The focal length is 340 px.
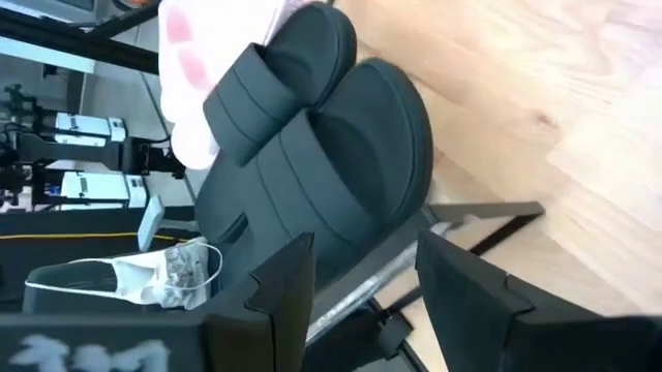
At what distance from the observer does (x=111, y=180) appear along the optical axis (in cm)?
373.3

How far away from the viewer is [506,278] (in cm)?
7.2

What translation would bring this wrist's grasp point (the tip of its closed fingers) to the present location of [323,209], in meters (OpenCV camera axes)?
(-0.016, -0.007, 0.079)

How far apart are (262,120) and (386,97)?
0.091 m

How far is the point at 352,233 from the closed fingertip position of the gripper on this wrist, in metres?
0.072

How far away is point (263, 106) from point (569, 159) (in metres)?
0.241

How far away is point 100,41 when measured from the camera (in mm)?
593

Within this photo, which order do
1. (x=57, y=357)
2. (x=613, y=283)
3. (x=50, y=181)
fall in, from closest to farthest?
1. (x=57, y=357)
2. (x=613, y=283)
3. (x=50, y=181)

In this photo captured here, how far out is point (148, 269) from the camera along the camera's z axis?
1281mm

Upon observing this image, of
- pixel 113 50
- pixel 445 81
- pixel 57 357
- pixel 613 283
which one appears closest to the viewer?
pixel 57 357

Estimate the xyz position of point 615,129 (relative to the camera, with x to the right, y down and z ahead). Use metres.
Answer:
(0.208, -0.044, 0.242)

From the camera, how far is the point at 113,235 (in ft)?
7.282

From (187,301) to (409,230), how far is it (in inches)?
55.04

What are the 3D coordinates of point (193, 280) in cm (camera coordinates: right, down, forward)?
(-55.1, 36.3, 132.0)

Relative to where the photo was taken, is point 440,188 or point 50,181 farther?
point 50,181

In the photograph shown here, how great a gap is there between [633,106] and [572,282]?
138 mm

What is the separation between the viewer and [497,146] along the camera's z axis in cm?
30.4

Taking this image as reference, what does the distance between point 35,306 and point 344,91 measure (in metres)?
1.494

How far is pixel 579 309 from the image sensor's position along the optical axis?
61 mm

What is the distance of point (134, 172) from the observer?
0.778 meters

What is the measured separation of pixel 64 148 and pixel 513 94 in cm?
87.6

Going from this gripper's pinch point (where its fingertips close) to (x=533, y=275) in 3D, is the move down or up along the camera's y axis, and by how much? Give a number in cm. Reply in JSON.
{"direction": "down", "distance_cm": 5.5}

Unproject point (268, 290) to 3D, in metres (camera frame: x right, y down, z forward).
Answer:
(-0.013, 0.020, 0.066)

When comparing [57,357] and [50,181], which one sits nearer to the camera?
[57,357]

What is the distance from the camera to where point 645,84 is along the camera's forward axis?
231 mm

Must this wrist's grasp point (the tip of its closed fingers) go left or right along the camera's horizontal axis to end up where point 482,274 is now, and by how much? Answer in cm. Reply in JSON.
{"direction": "right", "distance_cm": 2.2}

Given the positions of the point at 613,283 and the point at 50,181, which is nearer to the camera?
the point at 613,283
